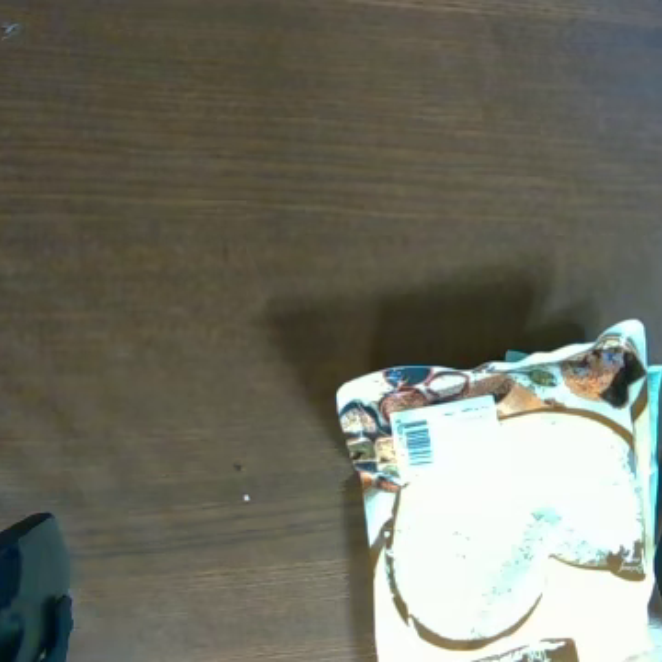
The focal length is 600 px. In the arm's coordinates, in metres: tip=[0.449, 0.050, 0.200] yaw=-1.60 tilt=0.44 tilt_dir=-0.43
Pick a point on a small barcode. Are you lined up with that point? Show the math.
Small barcode: at (414, 429)
Going straight down, the gripper lands at: (285, 378)
Error right in the image: about 0.058 m
Error up in the image: about -0.019 m
Image right, in the arm's axes = (cos(yaw), sin(yaw)) = (cos(-1.60), sin(-1.60)) = (-0.029, -1.000)
Image up, in the arm's axes = (-sin(yaw), cos(yaw)) = (1.000, -0.029)
Move = error right * image right + error up * image up = 0.058 * (-0.029, -1.000) + (-0.019) * (1.000, -0.029) = (-0.021, -0.057) m
Goal = tip + move = (0.449, 0.050) + (-0.021, -0.057) = (0.428, -0.007) m
Length of the move = sqrt((-0.021)^2 + (-0.057)^2) = 0.061 m
Lined up (within 0.02 m)? 0.061 >= 0.02, so no
